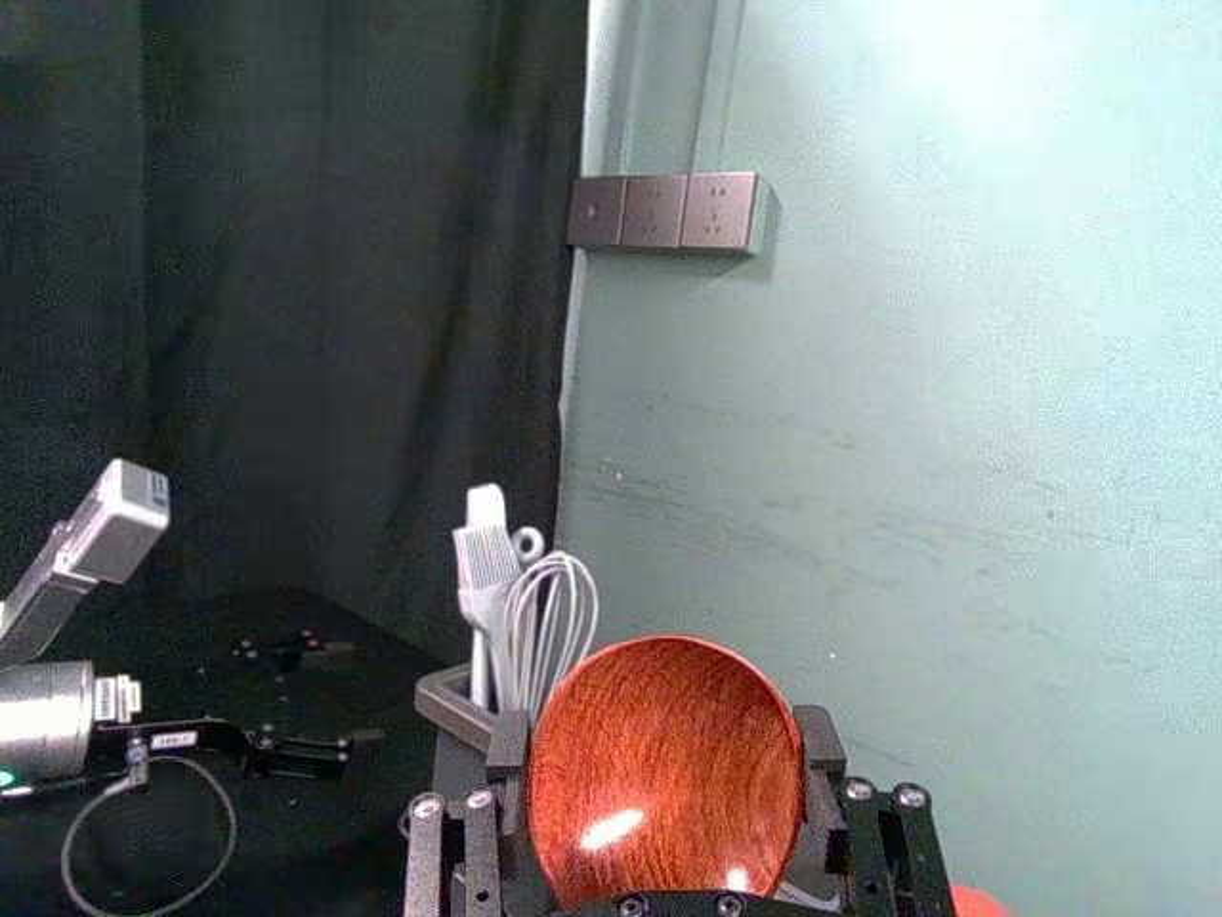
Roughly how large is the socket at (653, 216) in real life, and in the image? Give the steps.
True size ≈ 8.3 cm
Opposite edges: (650, 247), (658, 176)
Size in the image = √((658 - 650)² + (247 - 176)²) = 71 px
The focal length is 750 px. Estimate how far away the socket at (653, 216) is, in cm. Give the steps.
Distance from the camera = focal length · true size / size in the image = 750 · 8.3 / 71 = 87.7 cm
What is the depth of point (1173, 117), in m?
0.641
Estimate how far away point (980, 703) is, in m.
0.753
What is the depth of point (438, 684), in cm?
38.3
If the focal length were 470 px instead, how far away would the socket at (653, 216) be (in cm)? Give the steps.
Distance from the camera = focal length · true size / size in the image = 470 · 8.3 / 71 = 54.9 cm
